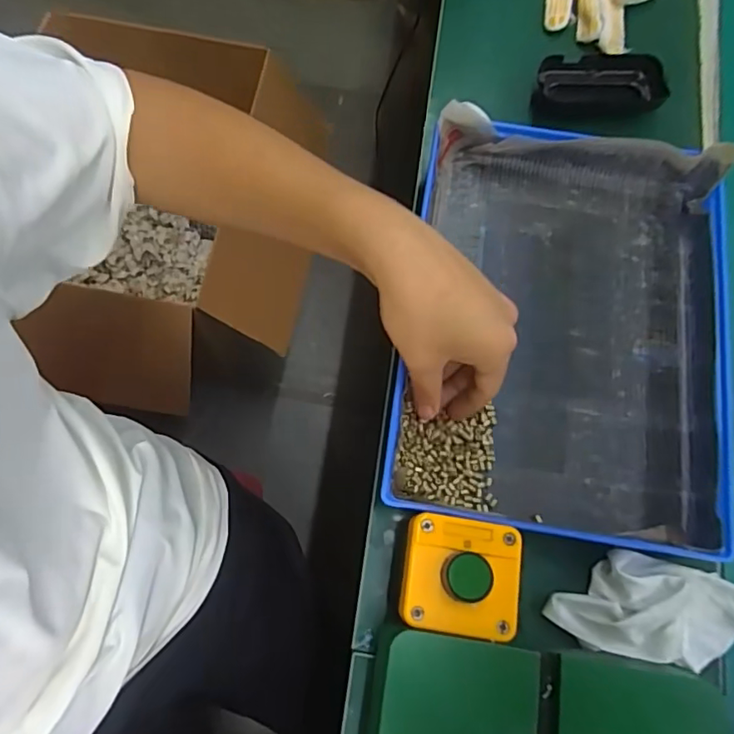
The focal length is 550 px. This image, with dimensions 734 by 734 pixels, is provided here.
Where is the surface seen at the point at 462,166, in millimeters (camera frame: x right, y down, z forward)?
(82, -174, 494)

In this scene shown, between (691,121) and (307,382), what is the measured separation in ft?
2.702

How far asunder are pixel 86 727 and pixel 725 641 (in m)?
0.469

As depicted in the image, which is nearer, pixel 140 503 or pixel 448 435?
pixel 448 435

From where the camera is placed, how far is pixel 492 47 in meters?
0.653

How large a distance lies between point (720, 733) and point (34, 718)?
44.4 cm

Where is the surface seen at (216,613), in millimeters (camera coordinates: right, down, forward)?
(-153, 251, 543)

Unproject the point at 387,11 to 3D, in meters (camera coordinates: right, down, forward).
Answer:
(0.053, -0.980, 1.577)

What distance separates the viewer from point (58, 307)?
82.8 centimetres

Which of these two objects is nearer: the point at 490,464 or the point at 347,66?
the point at 490,464

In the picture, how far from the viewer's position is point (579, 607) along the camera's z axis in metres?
0.373

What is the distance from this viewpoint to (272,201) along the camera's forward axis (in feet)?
1.127

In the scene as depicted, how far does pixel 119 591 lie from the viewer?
1.416 ft

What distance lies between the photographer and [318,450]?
3.945ft

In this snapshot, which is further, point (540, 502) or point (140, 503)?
point (140, 503)

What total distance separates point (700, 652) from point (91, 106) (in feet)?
1.730

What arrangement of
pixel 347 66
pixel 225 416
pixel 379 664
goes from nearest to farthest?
1. pixel 379 664
2. pixel 225 416
3. pixel 347 66

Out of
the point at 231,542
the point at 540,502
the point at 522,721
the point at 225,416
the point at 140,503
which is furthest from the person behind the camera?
the point at 225,416

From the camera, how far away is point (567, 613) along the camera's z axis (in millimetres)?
374

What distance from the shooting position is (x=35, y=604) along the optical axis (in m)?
0.339

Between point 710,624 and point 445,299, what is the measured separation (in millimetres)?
292

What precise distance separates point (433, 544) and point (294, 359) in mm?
928

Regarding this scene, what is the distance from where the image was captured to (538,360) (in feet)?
1.423
